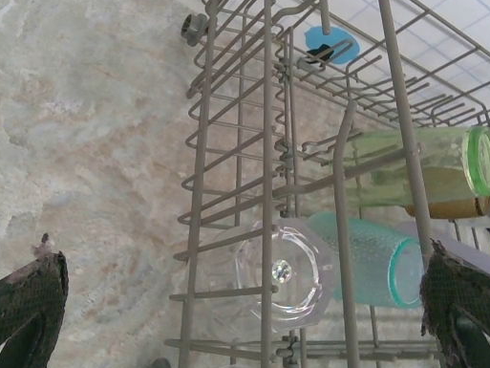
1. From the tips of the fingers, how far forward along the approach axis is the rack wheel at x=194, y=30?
Approx. 33.2cm
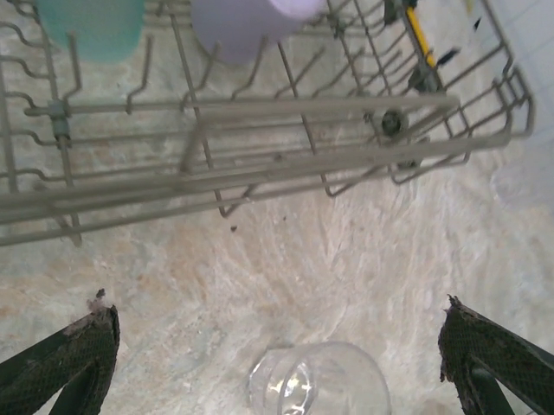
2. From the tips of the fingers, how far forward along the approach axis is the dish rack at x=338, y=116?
Approx. 34.9cm
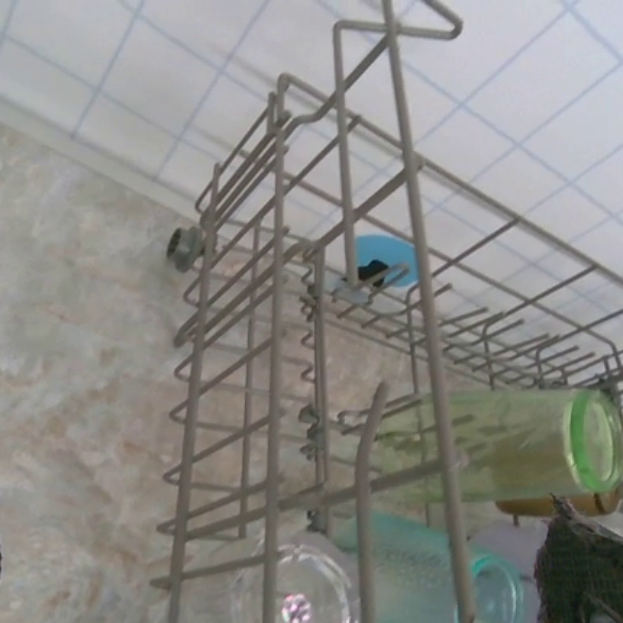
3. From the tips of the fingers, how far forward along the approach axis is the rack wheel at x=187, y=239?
Approx. 34.2cm
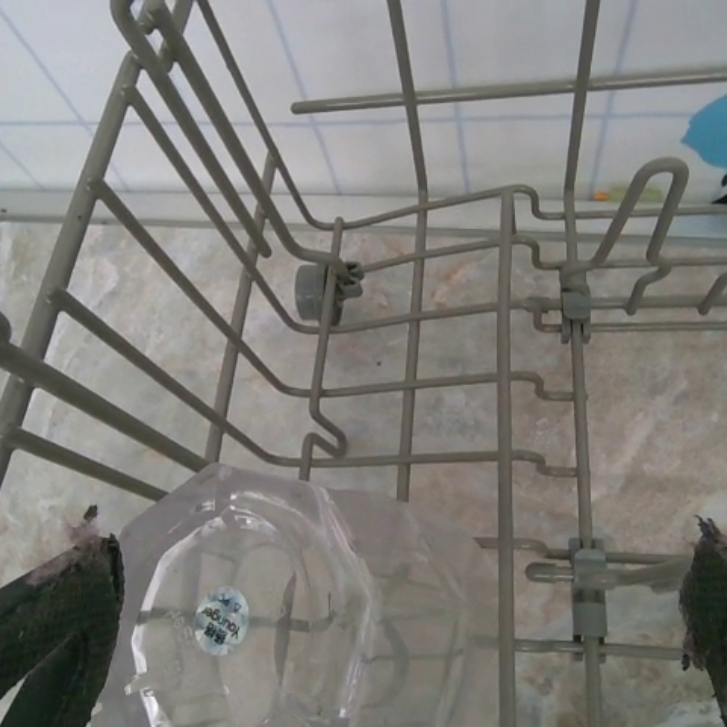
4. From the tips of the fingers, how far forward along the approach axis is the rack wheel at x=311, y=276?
Approx. 18.7cm
